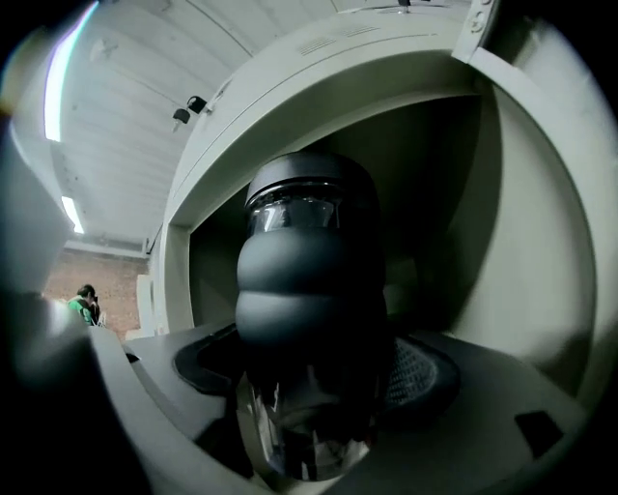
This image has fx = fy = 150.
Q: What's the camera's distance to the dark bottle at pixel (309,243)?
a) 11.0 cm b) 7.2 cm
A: b
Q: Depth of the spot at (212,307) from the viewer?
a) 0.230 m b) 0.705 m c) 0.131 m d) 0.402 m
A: c
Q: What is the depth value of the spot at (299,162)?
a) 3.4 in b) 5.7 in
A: a
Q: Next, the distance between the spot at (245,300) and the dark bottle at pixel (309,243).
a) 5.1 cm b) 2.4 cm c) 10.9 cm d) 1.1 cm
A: a
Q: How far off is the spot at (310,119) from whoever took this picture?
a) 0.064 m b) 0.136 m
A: a
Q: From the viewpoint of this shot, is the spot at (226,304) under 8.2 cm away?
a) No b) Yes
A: a
